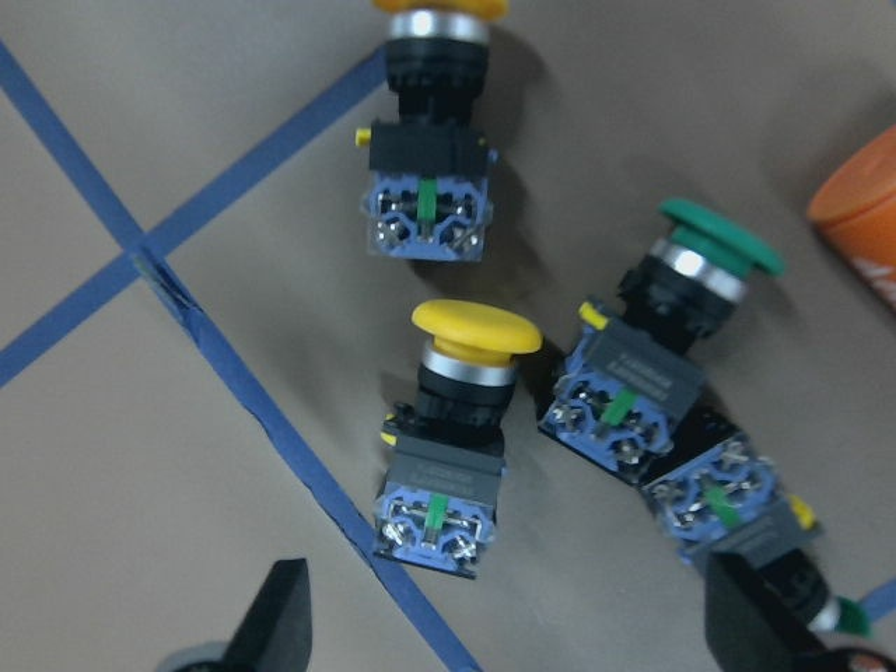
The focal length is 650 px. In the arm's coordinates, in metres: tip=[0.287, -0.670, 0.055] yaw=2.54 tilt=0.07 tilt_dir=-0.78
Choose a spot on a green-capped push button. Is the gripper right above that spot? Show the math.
Green-capped push button: at (704, 231)
Going straight down, the gripper lands at: (502, 521)
Gap right in the picture ≈ 0.056 m
Gap up in the picture ≈ 0.083 m
Picture right, in the arm's axes = (cos(yaw), sin(yaw)) = (cos(2.54), sin(2.54)) = (-0.824, 0.566)
Picture up, in the arm's axes = (-sin(yaw), cos(yaw)) = (-0.566, -0.824)
Move = gap right × picture right + gap up × picture up = 0.056 × (-0.824, 0.566) + 0.083 × (-0.566, -0.824) = (-0.093, -0.037) m
Target = tip + move = (0.287, -0.670) + (-0.093, -0.037) = (0.194, -0.707) m
Distance to move = √((-0.093)² + (-0.037)²) = 0.100 m
Lined up (within 0.02 m)? 0.100 ≥ 0.02, so no
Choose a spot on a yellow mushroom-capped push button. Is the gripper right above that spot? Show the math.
Yellow mushroom-capped push button: at (471, 332)
Going straight down, the gripper lands at: (502, 521)
Gap right in the picture ≈ -0.007 m
Gap up in the picture ≈ 0.057 m
Picture right, in the arm's axes = (cos(yaw), sin(yaw)) = (cos(2.54), sin(2.54)) = (-0.824, 0.566)
Picture up, in the arm's axes = (-sin(yaw), cos(yaw)) = (-0.566, -0.824)
Move = gap right × picture right + gap up × picture up = -0.007 × (-0.824, 0.566) + 0.057 × (-0.566, -0.824) = (-0.026, -0.051) m
Target = tip + move = (0.287, -0.670) + (-0.026, -0.051) = (0.261, -0.721) m
Distance to move = √((-0.026)² + (-0.051)²) = 0.057 m
Lined up (within 0.02 m)? 0.057 ≥ 0.02, so no
